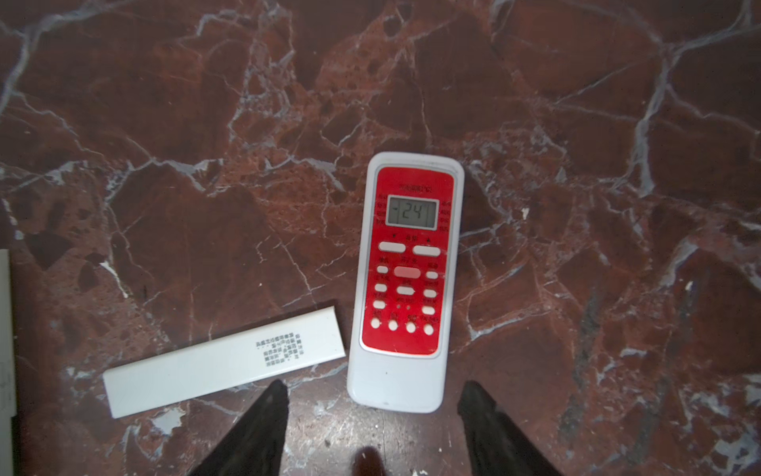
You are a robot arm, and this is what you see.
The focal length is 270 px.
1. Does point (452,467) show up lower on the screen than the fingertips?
Yes.
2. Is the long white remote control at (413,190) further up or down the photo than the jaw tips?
In the photo, the long white remote control at (413,190) appears further up.
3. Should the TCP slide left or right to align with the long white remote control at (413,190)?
Right, I think.
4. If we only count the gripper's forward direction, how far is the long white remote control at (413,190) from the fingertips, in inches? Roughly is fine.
Roughly 3 in.
